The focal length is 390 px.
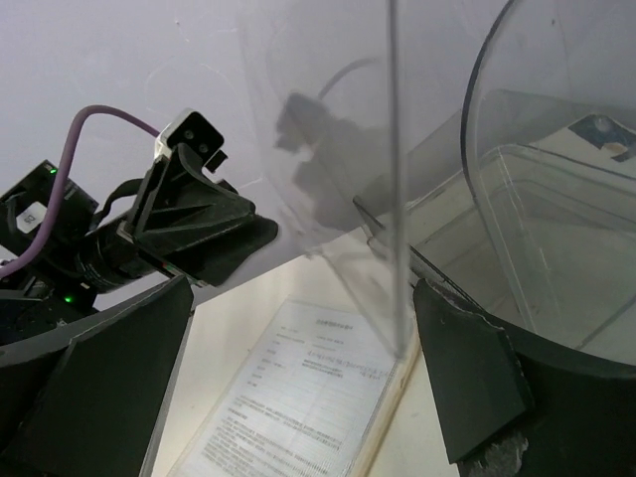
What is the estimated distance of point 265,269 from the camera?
2.296ft

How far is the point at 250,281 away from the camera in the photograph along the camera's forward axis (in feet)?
2.222

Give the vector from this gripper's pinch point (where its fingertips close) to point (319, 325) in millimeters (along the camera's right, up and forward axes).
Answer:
(8, -90, 363)

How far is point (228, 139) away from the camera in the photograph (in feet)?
1.850

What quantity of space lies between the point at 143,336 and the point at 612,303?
39.2 cm

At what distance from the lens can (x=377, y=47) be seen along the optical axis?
1.626ft

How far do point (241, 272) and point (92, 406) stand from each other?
62.0cm

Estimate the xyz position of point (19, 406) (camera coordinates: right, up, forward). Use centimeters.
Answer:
(-5.1, -2.8, 6.6)

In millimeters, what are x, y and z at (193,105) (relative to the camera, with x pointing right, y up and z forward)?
(-172, 191, 533)

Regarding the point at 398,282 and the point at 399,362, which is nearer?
the point at 399,362

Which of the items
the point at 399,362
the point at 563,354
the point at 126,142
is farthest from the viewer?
the point at 126,142

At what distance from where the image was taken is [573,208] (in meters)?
0.435

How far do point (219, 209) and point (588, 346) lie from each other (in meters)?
0.326

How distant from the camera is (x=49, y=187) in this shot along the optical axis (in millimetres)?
291

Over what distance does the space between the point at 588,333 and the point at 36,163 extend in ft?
2.329

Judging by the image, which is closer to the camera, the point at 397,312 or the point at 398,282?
the point at 397,312

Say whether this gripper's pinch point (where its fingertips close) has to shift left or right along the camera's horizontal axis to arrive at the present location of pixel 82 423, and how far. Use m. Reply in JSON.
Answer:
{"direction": "left", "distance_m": 0.045}

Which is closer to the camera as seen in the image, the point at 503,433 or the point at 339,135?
the point at 503,433

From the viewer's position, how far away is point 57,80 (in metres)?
0.500

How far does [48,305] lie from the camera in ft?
1.037

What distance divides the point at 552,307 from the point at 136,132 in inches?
21.86

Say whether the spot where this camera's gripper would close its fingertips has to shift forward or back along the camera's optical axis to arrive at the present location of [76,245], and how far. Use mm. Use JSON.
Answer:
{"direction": "forward", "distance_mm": 171}

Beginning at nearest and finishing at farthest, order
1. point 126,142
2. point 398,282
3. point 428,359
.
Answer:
point 428,359 < point 398,282 < point 126,142

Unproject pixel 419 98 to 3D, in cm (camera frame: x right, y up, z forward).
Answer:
(14.2, 20.4, 54.2)

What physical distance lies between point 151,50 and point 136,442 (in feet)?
1.677

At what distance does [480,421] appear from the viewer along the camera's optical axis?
92mm

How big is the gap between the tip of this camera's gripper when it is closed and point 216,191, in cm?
13.7
